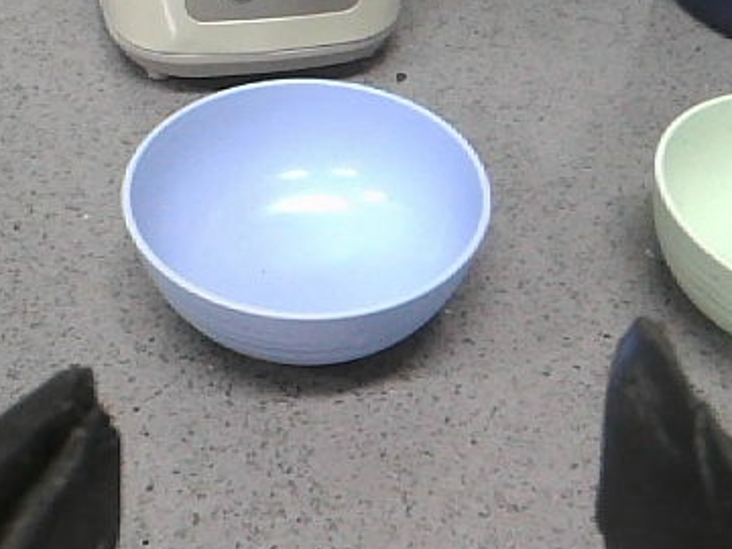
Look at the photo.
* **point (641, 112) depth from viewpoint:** 19.6 inches.
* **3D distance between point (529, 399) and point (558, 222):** 3.9 inches.
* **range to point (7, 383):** 14.3 inches.
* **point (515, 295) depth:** 16.0 inches.
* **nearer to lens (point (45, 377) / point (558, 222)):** Point (45, 377).
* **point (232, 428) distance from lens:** 13.9 inches.
